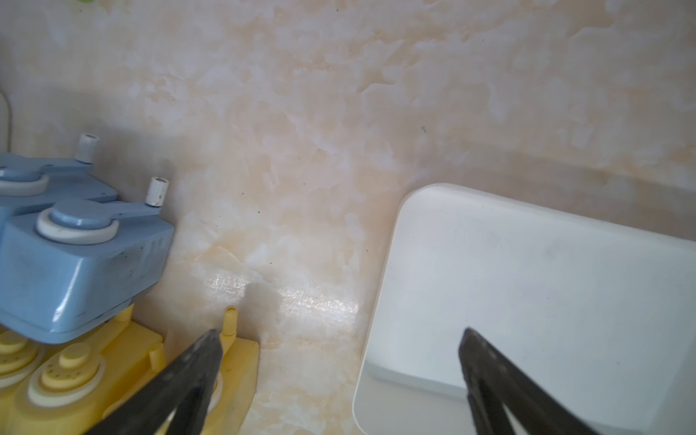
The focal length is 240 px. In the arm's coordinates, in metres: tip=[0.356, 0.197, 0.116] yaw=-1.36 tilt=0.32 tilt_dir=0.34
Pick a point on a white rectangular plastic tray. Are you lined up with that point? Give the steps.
White rectangular plastic tray: at (527, 286)
Where the gripper would land: (347, 254)
Gap right in the picture ≈ 0.146 m
Gap up in the picture ≈ -0.021 m
Picture right, in the arm's axes = (cos(yaw), sin(yaw)) = (cos(-1.36), sin(-1.36)) = (0.209, -0.978)
Picture up, in the arm's axes = (-sin(yaw), cos(yaw)) = (0.978, 0.209)
Move = gap right · picture right + gap up · picture up = 0.146 · (0.209, -0.978) + (-0.021) · (0.978, 0.209) = (0.010, -0.147) m
Goal = tip + move = (0.356, 0.197) + (0.010, -0.147) = (0.366, 0.050) m
Distance to move = √(0.010² + (-0.147)²) = 0.147 m
Lined up (within 0.02 m)? 0.147 ≥ 0.02, so no
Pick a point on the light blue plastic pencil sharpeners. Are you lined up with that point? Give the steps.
Light blue plastic pencil sharpeners: at (86, 275)
Where the gripper would land: (347, 254)
Gap right in the picture ≈ -0.151 m
Gap up in the picture ≈ 0.008 m, after correcting for the viewing angle (in raw pixels, the point is below the landing spot)
Picture right, in the arm's axes = (cos(yaw), sin(yaw)) = (cos(-1.36), sin(-1.36)) = (0.209, -0.978)
Picture up, in the arm's axes = (-sin(yaw), cos(yaw)) = (0.978, 0.209)
Move = gap right · picture right + gap up · picture up = -0.151 · (0.209, -0.978) + 0.008 · (0.978, 0.209) = (-0.024, 0.149) m
Goal = tip + move = (0.356, 0.197) + (-0.024, 0.149) = (0.332, 0.346) m
Distance to move = √((-0.024)² + 0.149²) = 0.151 m
Lined up (within 0.02 m)? 0.151 ≥ 0.02, so no
